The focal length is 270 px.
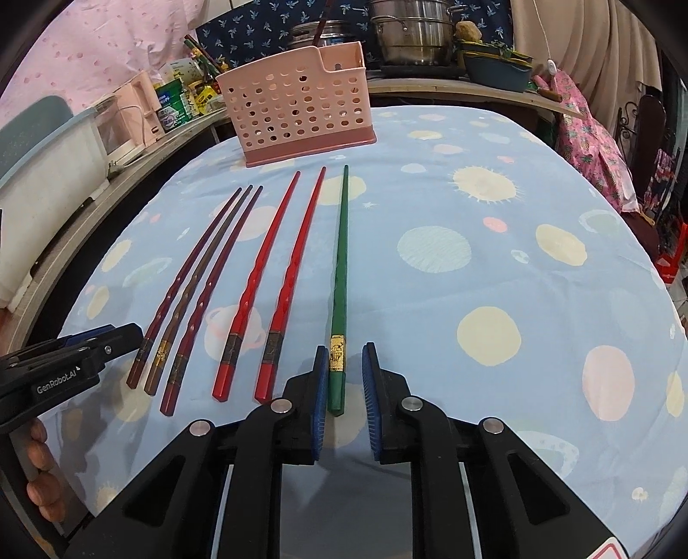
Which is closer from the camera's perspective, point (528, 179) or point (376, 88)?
point (528, 179)

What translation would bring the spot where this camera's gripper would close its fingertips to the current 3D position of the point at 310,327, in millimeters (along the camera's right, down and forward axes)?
(-20, -15, 16)

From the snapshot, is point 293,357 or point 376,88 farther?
point 376,88

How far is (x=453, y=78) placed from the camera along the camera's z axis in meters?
0.608

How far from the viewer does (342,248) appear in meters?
0.178

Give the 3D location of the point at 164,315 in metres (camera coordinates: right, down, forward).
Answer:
(-0.140, 0.021, 0.171)

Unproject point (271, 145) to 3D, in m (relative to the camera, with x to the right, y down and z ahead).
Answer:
(-0.099, -0.190, 0.307)

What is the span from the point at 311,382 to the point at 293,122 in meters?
0.312

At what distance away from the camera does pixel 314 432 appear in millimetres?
70

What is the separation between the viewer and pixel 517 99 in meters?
0.454

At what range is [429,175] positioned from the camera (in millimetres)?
228

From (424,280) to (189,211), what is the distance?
28.4cm

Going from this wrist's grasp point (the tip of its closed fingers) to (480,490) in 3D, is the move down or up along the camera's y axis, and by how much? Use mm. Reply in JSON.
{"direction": "down", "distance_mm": 18}

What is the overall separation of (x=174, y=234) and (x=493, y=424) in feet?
1.044

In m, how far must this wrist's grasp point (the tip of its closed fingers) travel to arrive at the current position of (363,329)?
0.020

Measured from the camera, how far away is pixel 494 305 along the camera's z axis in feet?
0.432

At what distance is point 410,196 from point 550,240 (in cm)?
12.1

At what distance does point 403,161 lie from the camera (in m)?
0.254

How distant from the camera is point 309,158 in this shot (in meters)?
0.296

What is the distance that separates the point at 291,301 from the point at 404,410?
103 millimetres

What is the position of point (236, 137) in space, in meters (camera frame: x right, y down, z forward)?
(-0.245, -0.338, 0.491)

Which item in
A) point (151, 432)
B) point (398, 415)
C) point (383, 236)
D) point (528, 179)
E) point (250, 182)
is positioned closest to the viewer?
point (398, 415)

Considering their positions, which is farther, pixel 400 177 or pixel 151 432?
pixel 400 177

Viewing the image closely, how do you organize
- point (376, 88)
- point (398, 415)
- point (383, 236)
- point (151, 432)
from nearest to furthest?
point (398, 415), point (151, 432), point (383, 236), point (376, 88)

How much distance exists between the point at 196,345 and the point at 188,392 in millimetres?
32

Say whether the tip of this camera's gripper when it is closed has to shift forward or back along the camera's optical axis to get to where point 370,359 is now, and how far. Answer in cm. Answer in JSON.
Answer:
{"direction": "back", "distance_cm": 2.3}

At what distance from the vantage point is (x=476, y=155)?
0.815 feet
